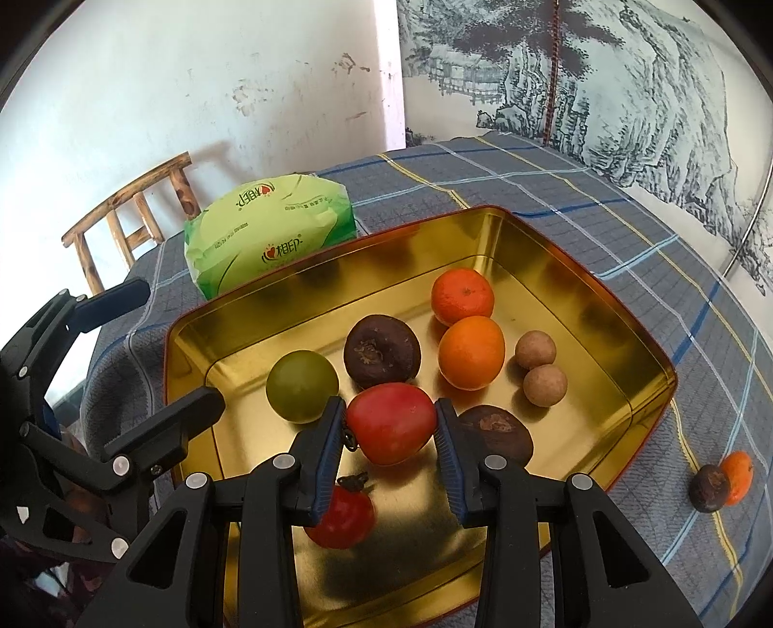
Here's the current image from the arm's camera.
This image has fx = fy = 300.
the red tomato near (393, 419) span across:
31 mm
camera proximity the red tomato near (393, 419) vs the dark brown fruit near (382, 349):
the red tomato
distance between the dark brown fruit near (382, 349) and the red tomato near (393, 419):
51 mm
